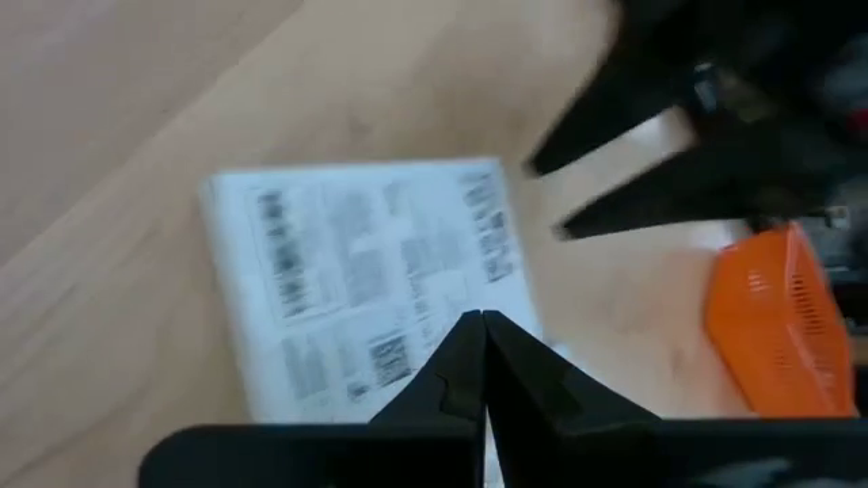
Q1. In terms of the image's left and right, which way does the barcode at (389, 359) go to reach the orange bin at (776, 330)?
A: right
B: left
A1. A: right

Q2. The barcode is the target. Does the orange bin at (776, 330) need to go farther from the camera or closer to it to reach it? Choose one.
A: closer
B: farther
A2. A: closer

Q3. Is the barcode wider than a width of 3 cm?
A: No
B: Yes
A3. A: No

